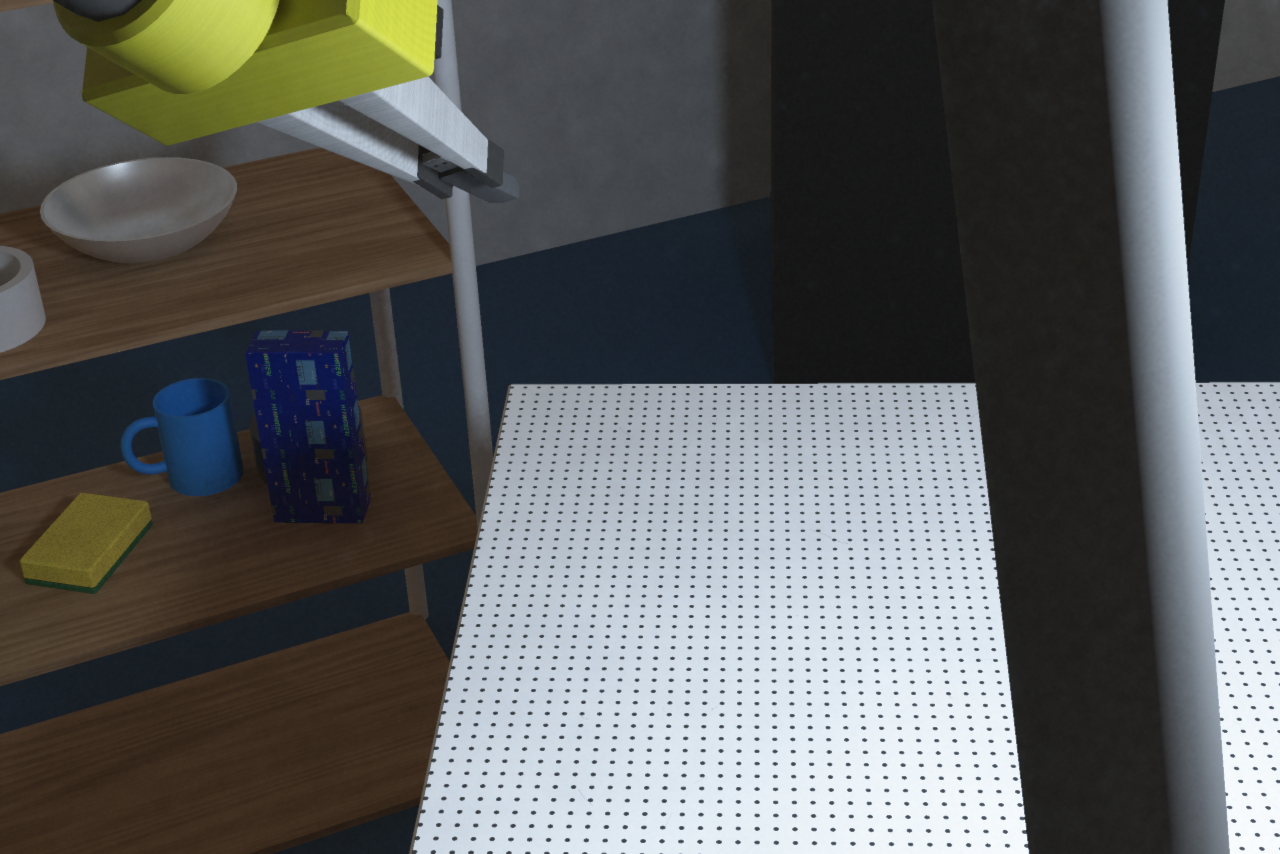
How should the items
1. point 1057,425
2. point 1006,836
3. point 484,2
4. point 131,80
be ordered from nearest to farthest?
point 1057,425 < point 131,80 < point 1006,836 < point 484,2

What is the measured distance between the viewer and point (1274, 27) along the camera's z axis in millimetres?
3192

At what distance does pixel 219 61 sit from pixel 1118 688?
15.18 inches

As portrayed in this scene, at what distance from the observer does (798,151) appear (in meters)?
2.245

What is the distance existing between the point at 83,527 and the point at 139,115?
39.48 inches

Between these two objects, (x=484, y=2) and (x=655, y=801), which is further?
(x=484, y=2)

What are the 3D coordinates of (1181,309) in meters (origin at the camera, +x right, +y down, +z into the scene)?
(0.136, -0.029, 0.469)

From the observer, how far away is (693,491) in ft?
3.587

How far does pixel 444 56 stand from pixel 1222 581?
72.7 centimetres

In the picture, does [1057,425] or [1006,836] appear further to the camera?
[1006,836]

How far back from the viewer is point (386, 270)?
1.523 m

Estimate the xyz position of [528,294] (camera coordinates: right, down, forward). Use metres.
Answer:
(-0.159, -0.189, 2.672)

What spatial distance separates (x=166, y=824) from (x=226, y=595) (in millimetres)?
297

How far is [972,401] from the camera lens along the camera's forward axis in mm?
1166

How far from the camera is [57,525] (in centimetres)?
167.3

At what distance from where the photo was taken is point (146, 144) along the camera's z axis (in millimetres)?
2452

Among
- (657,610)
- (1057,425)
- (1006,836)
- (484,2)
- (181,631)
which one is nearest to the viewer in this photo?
(1057,425)

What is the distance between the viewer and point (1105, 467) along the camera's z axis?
47.1 cm

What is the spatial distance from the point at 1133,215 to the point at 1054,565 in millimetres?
94

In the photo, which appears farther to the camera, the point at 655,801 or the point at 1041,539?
the point at 655,801

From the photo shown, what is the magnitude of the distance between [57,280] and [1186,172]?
52.91 inches

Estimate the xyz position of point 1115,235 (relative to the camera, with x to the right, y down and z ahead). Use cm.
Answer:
(11.5, -4.6, 45.1)

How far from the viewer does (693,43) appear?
2726 mm
